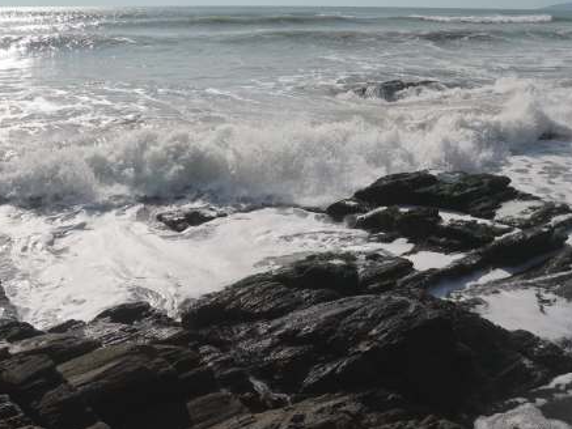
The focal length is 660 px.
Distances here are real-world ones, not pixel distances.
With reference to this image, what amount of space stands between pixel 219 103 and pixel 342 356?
1525cm

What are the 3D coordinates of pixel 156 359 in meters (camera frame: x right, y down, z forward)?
(-1.13, 1.26, 5.72)

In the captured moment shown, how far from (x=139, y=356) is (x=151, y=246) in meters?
4.74

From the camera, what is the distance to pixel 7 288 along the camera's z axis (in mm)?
8884

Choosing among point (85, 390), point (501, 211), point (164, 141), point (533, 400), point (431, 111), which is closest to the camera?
point (85, 390)

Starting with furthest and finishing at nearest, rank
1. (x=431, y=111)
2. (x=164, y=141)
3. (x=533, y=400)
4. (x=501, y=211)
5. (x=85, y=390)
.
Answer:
(x=431, y=111), (x=164, y=141), (x=501, y=211), (x=533, y=400), (x=85, y=390)

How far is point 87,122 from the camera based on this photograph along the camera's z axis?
58.8ft

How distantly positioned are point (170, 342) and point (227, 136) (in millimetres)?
9047

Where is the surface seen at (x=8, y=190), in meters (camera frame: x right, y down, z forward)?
(-5.47, -0.48, 12.81)

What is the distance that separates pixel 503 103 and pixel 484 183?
10492mm

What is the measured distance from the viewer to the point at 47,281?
9.14 m

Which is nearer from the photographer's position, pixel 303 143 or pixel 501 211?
pixel 501 211

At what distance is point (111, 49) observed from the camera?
121ft

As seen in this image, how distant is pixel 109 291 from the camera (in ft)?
29.0

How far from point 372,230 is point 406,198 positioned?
1.23 metres

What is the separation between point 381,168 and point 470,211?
3.72m

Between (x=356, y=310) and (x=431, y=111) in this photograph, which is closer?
(x=356, y=310)

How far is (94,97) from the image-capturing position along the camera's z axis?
21.6 m

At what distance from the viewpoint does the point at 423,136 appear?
15.7 meters

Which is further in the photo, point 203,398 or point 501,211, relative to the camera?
point 501,211

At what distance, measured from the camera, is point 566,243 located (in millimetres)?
9505

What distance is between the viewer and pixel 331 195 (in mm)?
12730

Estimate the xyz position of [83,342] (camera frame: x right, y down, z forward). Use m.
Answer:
(-1.85, 1.16, 5.97)
